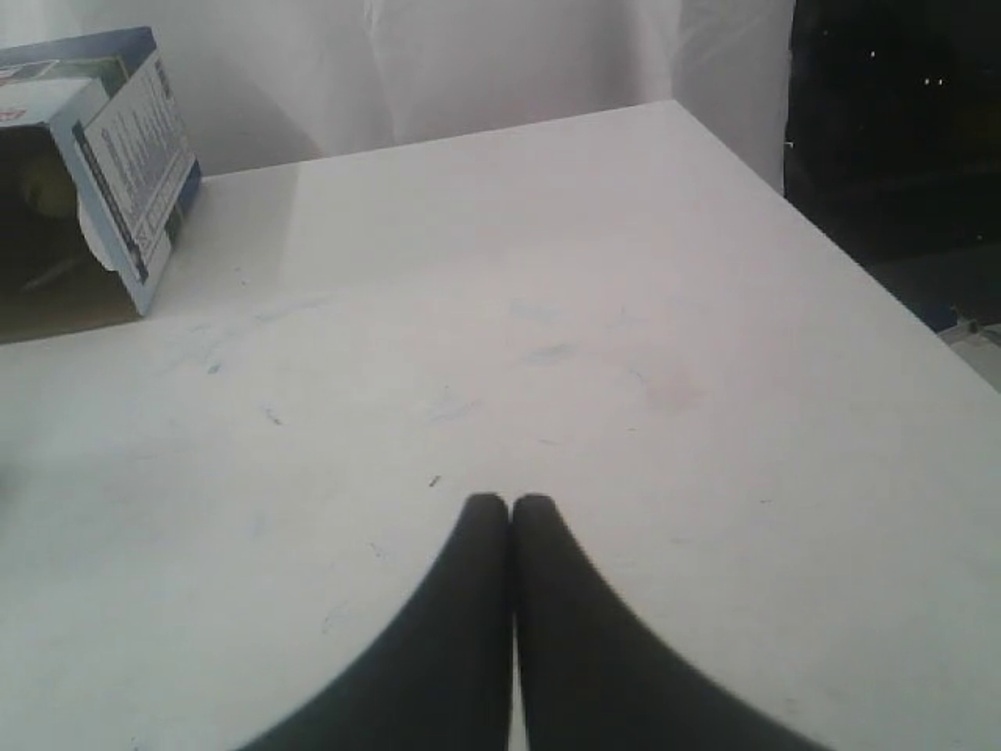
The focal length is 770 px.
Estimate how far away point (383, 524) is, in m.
0.329
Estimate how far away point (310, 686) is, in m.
0.271
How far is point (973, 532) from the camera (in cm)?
30.4
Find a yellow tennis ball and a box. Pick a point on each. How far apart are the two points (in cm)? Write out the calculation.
Yellow tennis ball: at (47, 186), depth ≈ 44.4 cm
Box: at (99, 165), depth ≈ 47.7 cm
Offset across the image ≈ 2.4 cm
Depth offset = 47.7 - 44.4 = 3.3 cm
Distance = sqrt(offset across the image^2 + depth offset^2) = sqrt(2.4^2 + 3.3^2) = 4.1 cm
